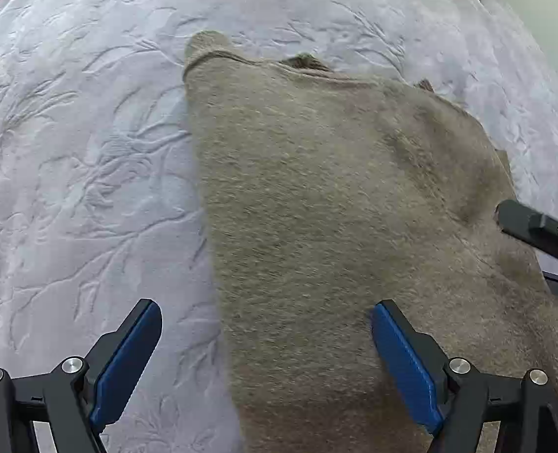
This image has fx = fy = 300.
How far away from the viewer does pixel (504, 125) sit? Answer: ~23.5cm
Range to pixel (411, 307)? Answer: ~12.9cm
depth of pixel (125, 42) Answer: ~18.3cm
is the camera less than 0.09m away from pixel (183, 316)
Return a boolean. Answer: false
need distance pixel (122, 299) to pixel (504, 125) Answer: ~35.7cm
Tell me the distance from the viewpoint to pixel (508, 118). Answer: ~23.9cm
